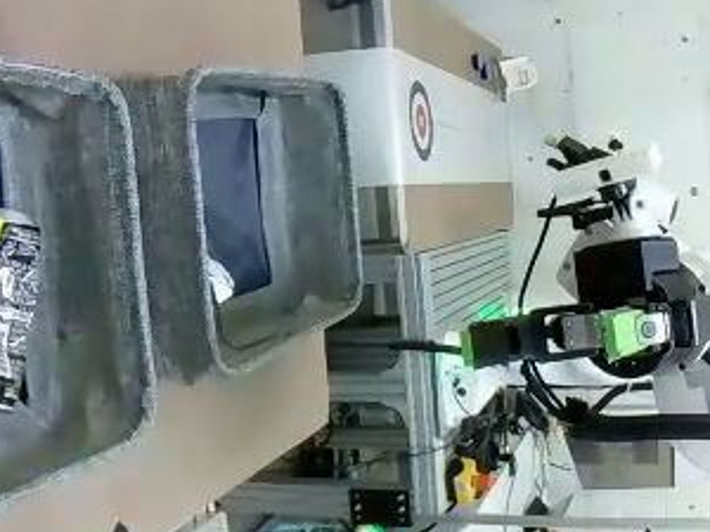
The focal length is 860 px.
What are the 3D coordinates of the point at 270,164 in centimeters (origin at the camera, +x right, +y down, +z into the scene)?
(-8.1, -9.9, 82.7)

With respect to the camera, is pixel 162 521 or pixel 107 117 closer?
pixel 107 117

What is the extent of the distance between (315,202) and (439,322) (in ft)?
3.717

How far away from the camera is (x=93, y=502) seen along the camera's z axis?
0.575 metres

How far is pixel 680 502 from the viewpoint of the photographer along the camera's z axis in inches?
119.16

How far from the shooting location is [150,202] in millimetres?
580

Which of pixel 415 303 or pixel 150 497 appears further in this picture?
pixel 415 303

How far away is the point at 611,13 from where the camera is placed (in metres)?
3.056

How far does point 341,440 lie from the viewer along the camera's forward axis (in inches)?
77.66

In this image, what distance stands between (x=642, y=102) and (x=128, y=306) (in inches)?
113.81

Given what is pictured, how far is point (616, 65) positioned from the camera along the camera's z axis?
3081mm

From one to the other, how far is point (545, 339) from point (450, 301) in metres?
1.533

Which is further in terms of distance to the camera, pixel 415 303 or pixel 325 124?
pixel 415 303

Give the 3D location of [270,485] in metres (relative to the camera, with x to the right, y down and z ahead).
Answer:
(-0.201, 0.526, 2.011)

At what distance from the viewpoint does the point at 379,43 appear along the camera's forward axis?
1.791 metres

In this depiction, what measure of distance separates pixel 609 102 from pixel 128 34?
275.2 cm

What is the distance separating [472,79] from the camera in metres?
2.423

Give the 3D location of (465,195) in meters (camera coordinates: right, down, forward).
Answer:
(0.289, -0.188, 2.245)

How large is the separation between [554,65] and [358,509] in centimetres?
196.6

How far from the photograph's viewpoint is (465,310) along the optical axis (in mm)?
2127

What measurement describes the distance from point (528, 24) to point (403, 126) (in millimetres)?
1615

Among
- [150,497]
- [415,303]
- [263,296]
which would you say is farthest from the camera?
[415,303]

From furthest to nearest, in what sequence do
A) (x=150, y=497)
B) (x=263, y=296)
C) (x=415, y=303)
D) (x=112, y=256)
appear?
(x=415, y=303)
(x=263, y=296)
(x=150, y=497)
(x=112, y=256)
